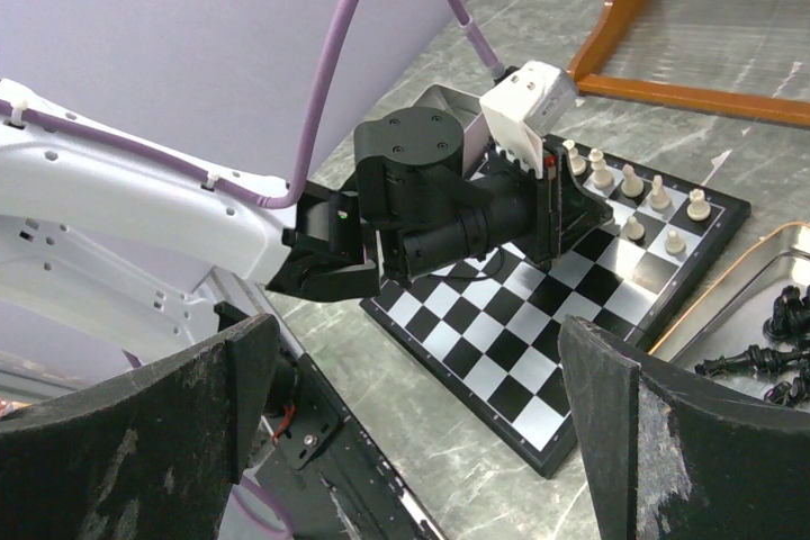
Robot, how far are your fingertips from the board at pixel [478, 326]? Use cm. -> 33 centimeters.
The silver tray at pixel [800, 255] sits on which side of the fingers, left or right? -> Right.
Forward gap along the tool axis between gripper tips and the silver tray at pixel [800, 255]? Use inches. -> 7 inches.
